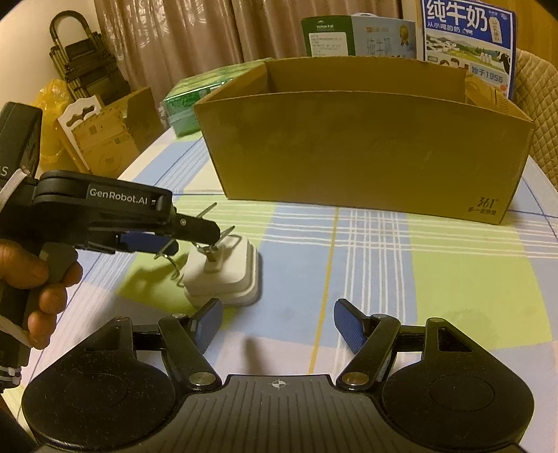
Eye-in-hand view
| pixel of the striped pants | no striped pants in view |
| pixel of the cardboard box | (362,153) |
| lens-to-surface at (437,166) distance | 19.9 cm |
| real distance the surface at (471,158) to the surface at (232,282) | 23.4 cm |
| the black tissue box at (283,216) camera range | not in view |
